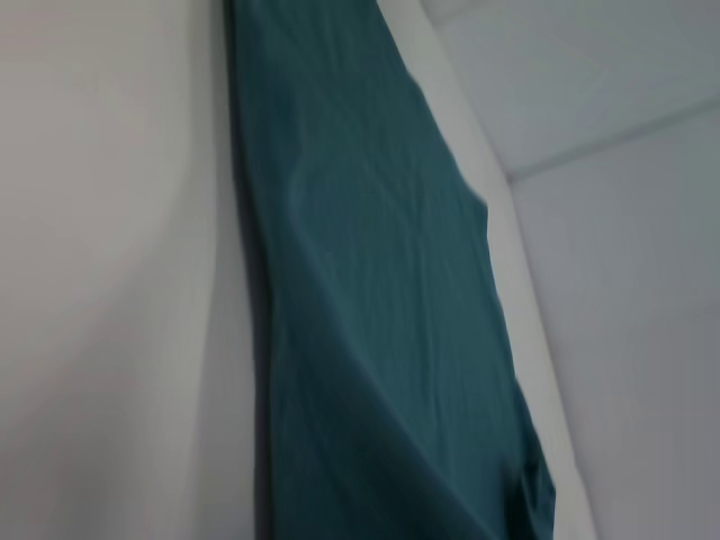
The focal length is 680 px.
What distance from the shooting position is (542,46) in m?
1.07

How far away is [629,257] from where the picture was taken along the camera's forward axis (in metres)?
1.13

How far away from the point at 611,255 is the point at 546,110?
27.0cm

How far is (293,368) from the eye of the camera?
0.29 meters

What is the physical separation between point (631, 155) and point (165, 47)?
109.4 centimetres

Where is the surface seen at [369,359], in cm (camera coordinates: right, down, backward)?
(0.9, 4.7, -37.6)

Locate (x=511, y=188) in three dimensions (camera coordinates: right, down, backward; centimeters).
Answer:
(30.0, -16.4, -130.1)

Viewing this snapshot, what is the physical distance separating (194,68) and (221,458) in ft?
0.57

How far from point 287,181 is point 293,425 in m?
0.12

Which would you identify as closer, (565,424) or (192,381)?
(192,381)

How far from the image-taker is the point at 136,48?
26.6 centimetres

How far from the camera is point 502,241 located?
39.67 inches

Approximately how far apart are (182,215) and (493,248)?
69.9 cm

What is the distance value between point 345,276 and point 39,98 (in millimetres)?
206

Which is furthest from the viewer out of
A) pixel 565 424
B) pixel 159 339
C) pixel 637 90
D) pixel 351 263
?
pixel 637 90

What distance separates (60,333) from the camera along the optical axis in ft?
0.61

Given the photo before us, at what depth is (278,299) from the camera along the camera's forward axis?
0.961 ft

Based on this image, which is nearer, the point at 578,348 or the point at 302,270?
the point at 302,270

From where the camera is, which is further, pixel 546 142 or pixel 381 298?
pixel 546 142

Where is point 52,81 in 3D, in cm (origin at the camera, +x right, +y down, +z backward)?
(-9.3, -6.0, -21.5)

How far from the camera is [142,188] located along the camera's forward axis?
24.0 centimetres

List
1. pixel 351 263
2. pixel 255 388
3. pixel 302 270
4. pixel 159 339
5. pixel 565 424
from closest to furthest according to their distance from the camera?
pixel 159 339 → pixel 255 388 → pixel 302 270 → pixel 351 263 → pixel 565 424

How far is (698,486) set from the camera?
2.930 feet
